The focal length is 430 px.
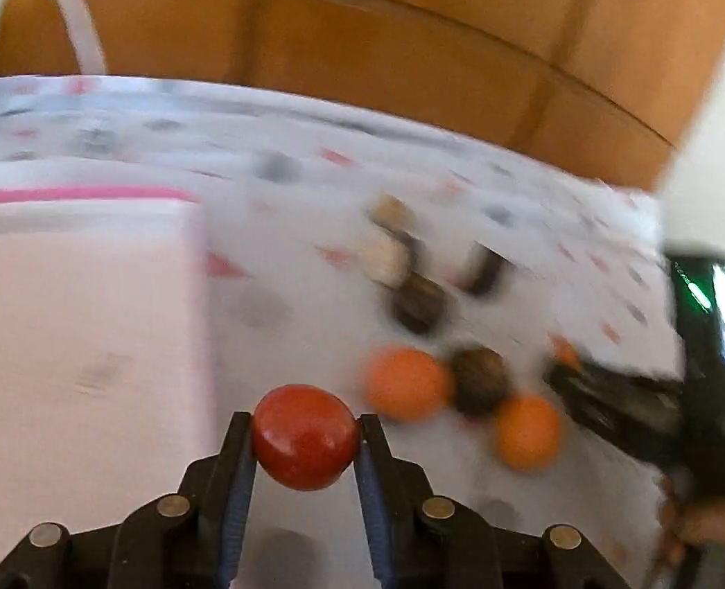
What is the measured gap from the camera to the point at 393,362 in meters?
0.20

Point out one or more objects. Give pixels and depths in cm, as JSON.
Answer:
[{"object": "red tomato", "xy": [303, 438], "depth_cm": 10.5}]

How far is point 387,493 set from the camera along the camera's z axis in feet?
0.27

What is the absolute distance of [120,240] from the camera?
0.732 ft

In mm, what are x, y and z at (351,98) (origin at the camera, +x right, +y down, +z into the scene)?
(-8, -228, 458)

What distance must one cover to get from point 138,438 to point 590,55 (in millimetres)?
658

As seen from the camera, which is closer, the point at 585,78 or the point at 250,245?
the point at 250,245

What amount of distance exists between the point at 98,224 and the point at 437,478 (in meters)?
0.24

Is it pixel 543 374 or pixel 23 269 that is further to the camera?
pixel 543 374

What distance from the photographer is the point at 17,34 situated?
27.5 centimetres

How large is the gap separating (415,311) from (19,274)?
0.767 feet

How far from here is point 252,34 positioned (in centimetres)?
37.8

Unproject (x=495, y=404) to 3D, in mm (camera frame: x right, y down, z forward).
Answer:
(74, 59, 222)

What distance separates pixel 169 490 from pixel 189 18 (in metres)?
0.43

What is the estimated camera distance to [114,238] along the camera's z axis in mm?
223

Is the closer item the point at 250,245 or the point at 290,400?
the point at 290,400

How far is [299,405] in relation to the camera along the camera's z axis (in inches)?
4.39

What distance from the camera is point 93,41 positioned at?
12.61 inches
